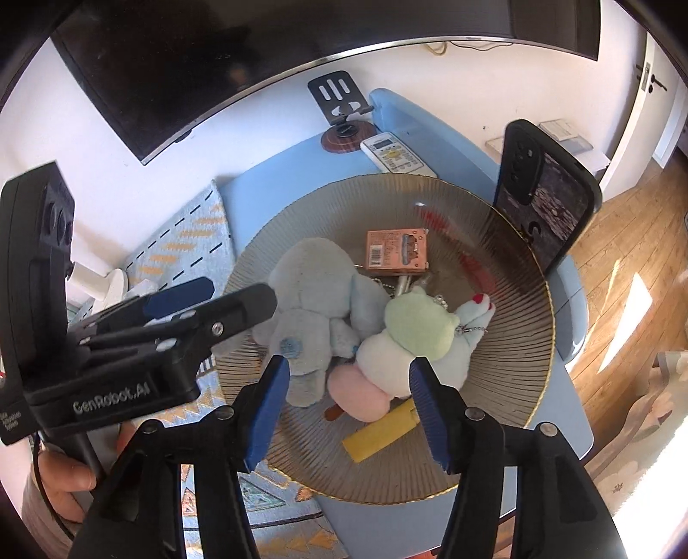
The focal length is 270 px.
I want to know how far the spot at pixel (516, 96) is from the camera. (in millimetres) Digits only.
424
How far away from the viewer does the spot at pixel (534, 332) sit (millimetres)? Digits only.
162
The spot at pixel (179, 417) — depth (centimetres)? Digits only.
25.7
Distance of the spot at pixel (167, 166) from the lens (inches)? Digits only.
12.8
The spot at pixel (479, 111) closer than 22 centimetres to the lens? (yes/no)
no
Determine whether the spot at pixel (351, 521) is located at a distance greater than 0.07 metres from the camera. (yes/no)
yes
